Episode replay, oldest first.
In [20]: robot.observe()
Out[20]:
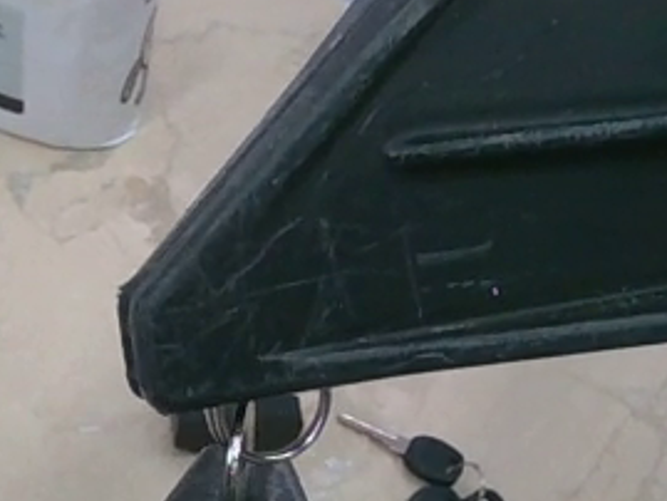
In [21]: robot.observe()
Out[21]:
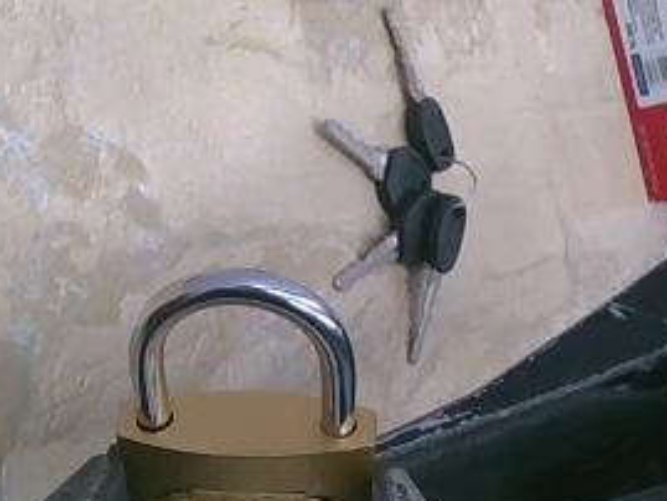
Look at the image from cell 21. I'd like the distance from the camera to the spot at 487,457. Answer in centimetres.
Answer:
I'd say 17.5 centimetres.
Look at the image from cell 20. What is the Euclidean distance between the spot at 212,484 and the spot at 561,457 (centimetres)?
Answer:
About 38.7 centimetres, straight-line.
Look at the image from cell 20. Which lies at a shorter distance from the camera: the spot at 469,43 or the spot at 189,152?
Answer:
I'd say the spot at 469,43.
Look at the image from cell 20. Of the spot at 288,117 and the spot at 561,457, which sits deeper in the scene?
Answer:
It's the spot at 561,457.
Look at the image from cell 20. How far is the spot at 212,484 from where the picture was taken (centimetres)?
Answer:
It's roughly 12.7 centimetres from the lens.
